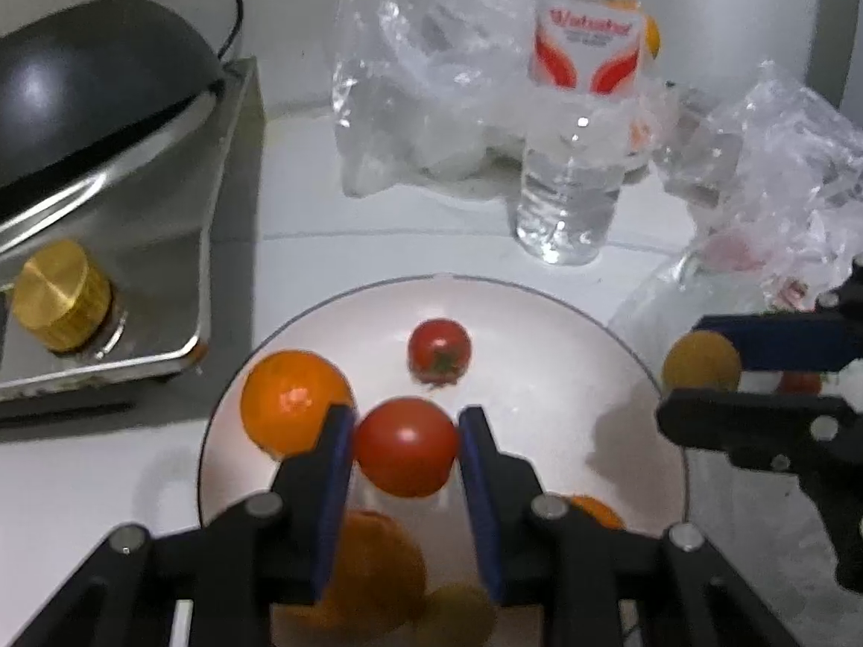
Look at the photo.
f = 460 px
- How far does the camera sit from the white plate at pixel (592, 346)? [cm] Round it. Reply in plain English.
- Along the camera's viewing axis, the white plate at pixel (592, 346) is 19 cm out.
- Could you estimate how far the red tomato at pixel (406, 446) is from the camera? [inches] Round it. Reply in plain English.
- The camera sees the red tomato at pixel (406, 446) at a depth of 4 in.
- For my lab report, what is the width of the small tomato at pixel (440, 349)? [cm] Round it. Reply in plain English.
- Width-wise, the small tomato at pixel (440, 349) comes in at 3 cm.
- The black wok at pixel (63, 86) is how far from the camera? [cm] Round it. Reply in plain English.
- Along the camera's viewing axis, the black wok at pixel (63, 86) is 21 cm out.
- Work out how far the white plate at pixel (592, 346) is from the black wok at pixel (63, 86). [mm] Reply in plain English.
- The real-world distance between the white plate at pixel (592, 346) and the black wok at pixel (63, 86) is approximately 340 mm.
